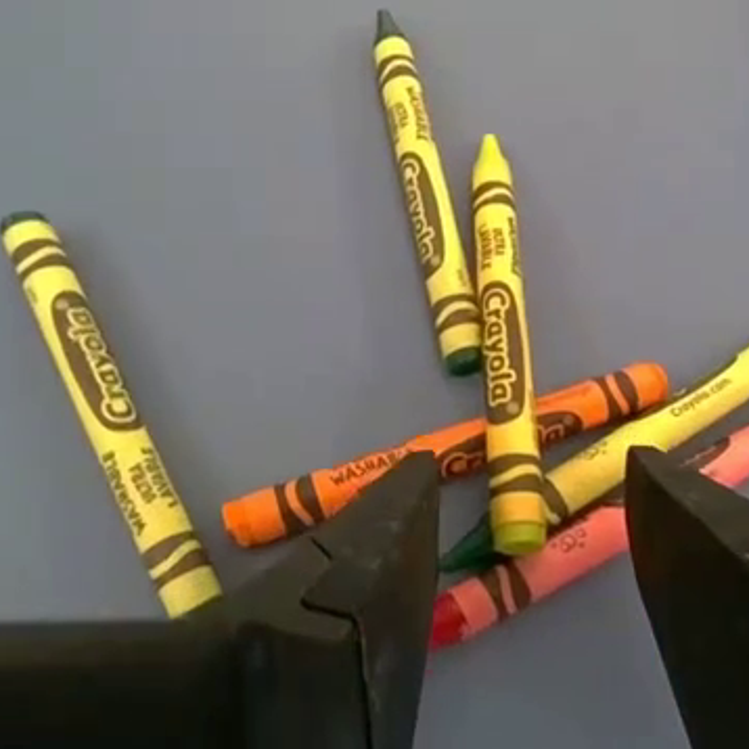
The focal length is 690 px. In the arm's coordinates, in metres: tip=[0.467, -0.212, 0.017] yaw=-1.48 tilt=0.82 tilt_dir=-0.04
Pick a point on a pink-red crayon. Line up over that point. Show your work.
Pink-red crayon: at (584, 549)
Going straight down, the gripper lands at: (527, 496)
Offset right in the picture ≈ 0.011 m
Offset up in the picture ≈ -0.007 m
Picture right, in the arm's axes = (cos(yaw), sin(yaw)) = (cos(-1.48), sin(-1.48)) = (0.091, -0.996)
Picture up, in the arm's axes = (-sin(yaw), cos(yaw)) = (0.996, 0.091)
Move = offset right × picture right + offset up × picture up = 0.011 × (0.091, -0.996) + (-0.007) × (0.996, 0.091) = (-0.006, -0.012) m
Goal = tip + move = (0.467, -0.212) + (-0.006, -0.012) = (0.461, -0.224) m
Length of the move = √((-0.006)² + (-0.012)²) = 0.013 m
Already lined up (within 0.02 m)? 0.013 < 0.02, so yes
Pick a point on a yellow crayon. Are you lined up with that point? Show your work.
Yellow crayon: at (501, 344)
Going straight down, the gripper lands at: (527, 496)
Offset right in the picture ≈ -0.005 m
Offset up in the picture ≈ 0.028 m
Picture right, in the arm's axes = (cos(yaw), sin(yaw)) = (cos(-1.48), sin(-1.48)) = (0.091, -0.996)
Picture up, in the arm's axes = (-sin(yaw), cos(yaw)) = (0.996, 0.091)
Move = offset right × picture right + offset up × picture up = -0.005 × (0.091, -0.996) + 0.028 × (0.996, 0.091) = (0.027, 0.008) m
Goal = tip + move = (0.467, -0.212) + (0.027, 0.008) = (0.494, -0.204) m
Length of the move = √(0.027² + 0.008²) = 0.028 m
Lined up (within 0.02 m)? 0.028 ≥ 0.02, so no
